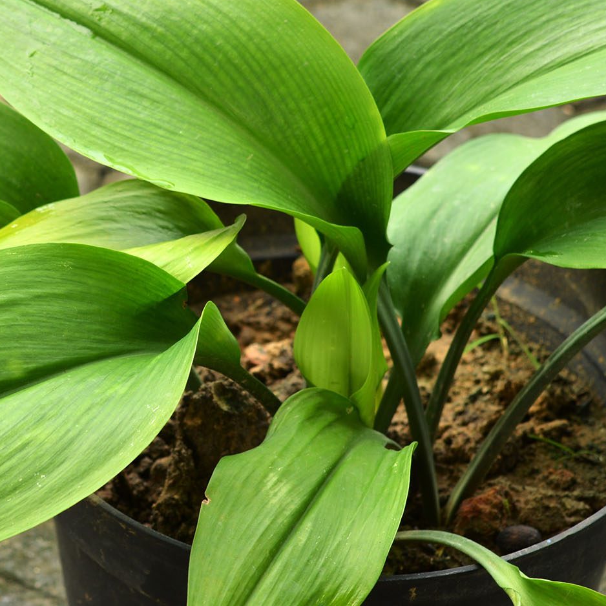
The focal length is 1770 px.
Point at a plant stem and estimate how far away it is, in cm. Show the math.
Position in the image: (412, 404)
Edge pixels: (382, 282), (437, 521)
Apparent size = √((437 - 382)² + (521 - 282)²) = 245 px
Physical size ≈ 9.6 cm
Distance from the camera = focal length × physical size / apparent size = 1770 × 9.6 / 245 = 69.4 cm
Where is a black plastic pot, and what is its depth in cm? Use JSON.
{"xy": [567, 555], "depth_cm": 63.8}
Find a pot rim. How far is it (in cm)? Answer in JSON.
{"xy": [533, 548], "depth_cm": 62.5}
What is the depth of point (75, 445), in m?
0.572
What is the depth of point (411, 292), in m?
0.724
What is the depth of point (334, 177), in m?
0.656
